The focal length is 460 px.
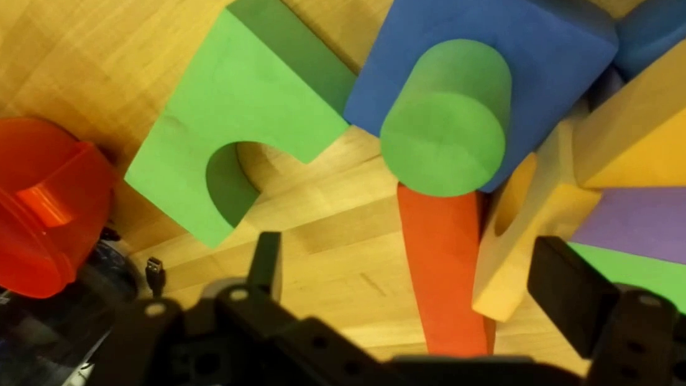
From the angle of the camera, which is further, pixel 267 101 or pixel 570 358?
pixel 570 358

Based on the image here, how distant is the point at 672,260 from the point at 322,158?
17.5 cm

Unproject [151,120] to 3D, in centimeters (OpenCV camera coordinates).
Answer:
(-12.8, -4.8, 30.1)

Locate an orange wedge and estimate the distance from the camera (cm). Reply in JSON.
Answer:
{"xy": [659, 125], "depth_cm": 12.3}

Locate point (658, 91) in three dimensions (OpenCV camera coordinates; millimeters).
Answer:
(88, -28, 132)

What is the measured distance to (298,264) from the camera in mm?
343

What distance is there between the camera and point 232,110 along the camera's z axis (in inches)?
8.80

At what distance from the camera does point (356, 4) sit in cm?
21.0

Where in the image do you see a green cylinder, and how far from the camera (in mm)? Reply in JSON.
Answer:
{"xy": [445, 143], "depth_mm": 141}

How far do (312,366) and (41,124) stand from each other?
1.090 ft

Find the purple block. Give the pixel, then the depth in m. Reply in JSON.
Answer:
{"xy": [650, 222], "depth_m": 0.189}

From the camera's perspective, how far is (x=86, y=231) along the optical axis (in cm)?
32.5

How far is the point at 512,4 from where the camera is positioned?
15.5cm

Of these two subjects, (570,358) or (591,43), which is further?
(570,358)

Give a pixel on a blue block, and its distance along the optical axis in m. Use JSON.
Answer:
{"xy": [547, 56], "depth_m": 0.160}

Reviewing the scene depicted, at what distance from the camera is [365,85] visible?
0.192m

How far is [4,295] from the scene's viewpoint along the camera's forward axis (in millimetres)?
364

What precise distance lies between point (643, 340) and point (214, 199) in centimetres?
22.9

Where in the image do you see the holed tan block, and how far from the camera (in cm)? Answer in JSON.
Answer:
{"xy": [517, 248], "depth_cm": 17.1}

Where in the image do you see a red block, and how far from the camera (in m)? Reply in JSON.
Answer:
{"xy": [445, 280], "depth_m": 0.247}

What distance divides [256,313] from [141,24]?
21.8 cm

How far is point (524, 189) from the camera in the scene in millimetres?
193
